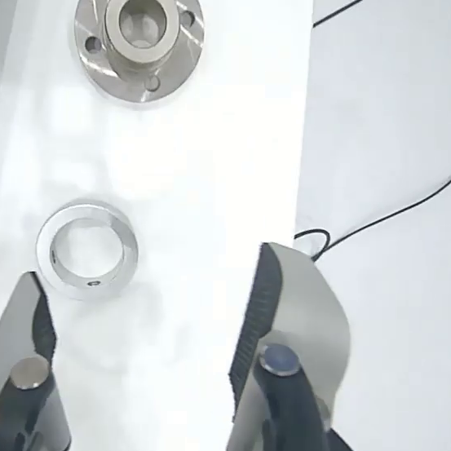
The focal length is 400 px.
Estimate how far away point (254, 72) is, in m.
0.19
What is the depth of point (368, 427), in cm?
95.5
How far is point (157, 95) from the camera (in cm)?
18.9
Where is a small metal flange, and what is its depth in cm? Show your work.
Location: (139, 31)
Opposite edges: (74, 30), (204, 30)
Size in pixels = 204 − 74 = 130 px
Actual size ≈ 5.9 cm
Depth = focal length × actual size ÷ size in pixels = 400 × 5.9 ÷ 130 = 18.2 cm
